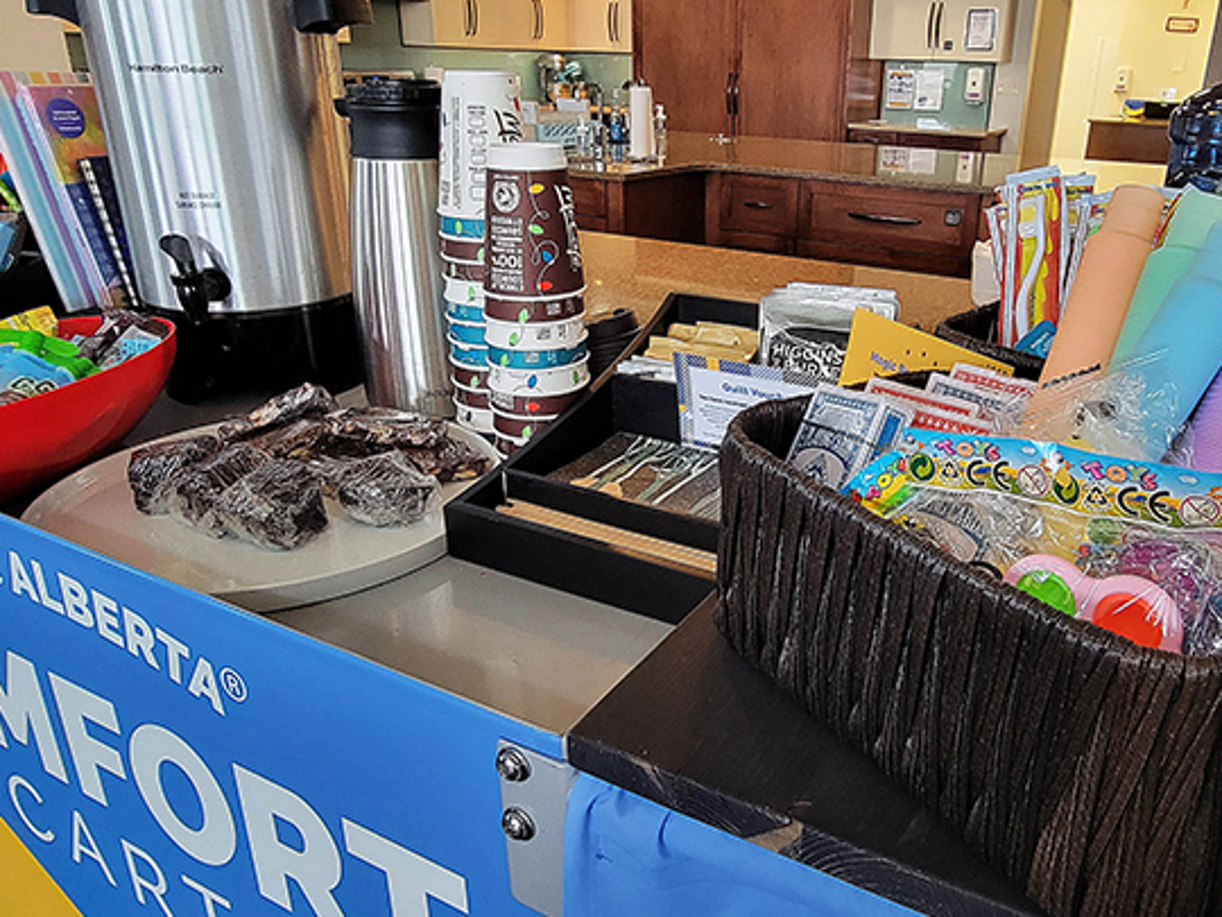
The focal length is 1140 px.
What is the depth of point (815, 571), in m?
0.643
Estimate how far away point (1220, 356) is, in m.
0.683
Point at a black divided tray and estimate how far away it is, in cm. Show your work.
Location: (594, 506)
Endpoints: (539, 580), (716, 300)
Size in pixels = √((716 - 539)² + (580 - 300)²) = 331 px
Real size ≈ 27.0 cm
Depth = focal length × real size / size in pixels = 1140 × 27.0 / 331 = 93.0 cm
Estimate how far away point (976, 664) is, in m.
0.568
